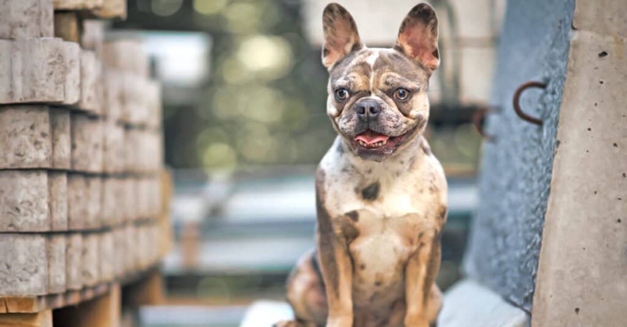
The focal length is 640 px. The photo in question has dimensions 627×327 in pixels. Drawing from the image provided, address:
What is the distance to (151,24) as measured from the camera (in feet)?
23.3

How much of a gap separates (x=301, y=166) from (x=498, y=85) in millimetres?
4720

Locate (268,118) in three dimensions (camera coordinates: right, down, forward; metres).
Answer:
(-0.56, -0.57, 8.05)

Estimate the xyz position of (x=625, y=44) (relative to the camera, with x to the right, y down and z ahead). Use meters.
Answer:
(1.01, -0.39, 2.07)

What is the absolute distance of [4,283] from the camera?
214 centimetres

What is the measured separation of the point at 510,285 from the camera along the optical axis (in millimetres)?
2518

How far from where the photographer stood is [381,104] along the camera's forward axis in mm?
1934

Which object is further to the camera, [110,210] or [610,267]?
[110,210]

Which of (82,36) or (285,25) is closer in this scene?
(82,36)

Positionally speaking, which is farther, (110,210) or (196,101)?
(196,101)

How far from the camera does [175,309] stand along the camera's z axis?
13.4 ft

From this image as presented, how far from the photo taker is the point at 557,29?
229cm

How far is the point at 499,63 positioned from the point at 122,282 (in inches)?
83.0

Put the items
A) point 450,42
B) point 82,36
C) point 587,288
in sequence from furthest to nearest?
point 450,42
point 82,36
point 587,288

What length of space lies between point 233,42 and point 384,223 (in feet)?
20.4

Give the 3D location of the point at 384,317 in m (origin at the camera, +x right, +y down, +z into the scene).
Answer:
(0.26, 0.56, 2.33)

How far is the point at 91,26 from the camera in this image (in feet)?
9.70

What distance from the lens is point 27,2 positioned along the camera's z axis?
217 cm

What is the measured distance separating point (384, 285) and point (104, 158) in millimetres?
1327

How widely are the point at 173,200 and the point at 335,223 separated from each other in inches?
109

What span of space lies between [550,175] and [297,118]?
5.93 meters

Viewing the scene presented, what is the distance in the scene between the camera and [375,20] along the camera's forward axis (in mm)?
3617

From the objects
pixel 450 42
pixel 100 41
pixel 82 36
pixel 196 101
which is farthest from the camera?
pixel 196 101
